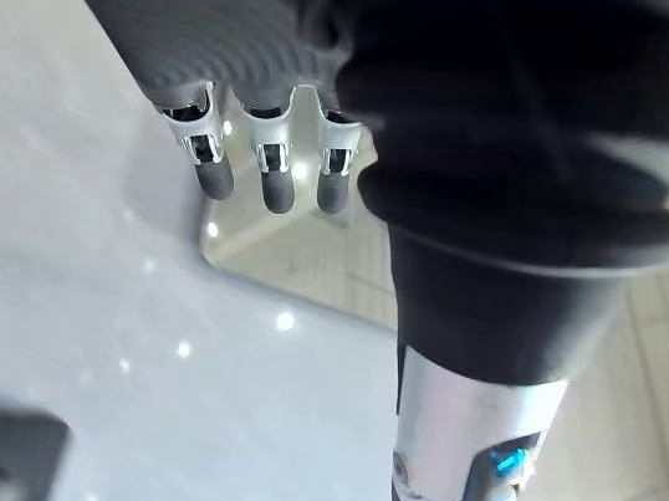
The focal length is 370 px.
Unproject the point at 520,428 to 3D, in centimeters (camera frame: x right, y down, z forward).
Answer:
(3.5, 3.4, 6.9)

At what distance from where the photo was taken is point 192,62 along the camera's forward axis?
0.080 meters

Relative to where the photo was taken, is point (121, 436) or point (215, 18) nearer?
point (215, 18)

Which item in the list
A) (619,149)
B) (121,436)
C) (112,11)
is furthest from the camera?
(121,436)

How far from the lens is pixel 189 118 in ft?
0.452

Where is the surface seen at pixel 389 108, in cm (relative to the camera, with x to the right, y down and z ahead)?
(0.9, -2.2, 5.9)

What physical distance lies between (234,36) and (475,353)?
71 millimetres

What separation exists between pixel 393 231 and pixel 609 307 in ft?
0.136

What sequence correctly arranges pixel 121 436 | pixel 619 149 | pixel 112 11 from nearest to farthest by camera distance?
pixel 619 149
pixel 112 11
pixel 121 436

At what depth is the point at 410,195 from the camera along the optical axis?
0.187 feet

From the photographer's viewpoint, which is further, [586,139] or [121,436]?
[121,436]

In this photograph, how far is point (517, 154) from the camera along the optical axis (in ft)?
0.177

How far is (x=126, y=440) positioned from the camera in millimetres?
142

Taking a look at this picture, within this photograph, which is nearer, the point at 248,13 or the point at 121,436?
the point at 248,13

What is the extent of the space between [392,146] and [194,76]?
0.050 m

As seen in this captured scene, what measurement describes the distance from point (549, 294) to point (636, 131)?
0.025 m

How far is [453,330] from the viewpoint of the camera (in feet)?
0.202

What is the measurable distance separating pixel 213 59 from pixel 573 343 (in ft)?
0.276

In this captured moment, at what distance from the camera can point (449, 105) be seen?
0.054 meters

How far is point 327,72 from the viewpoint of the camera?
0.235ft

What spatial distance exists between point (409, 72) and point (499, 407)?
2.33 inches

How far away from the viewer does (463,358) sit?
64 mm

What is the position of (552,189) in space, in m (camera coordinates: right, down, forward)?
(0.031, -0.009, 0.053)
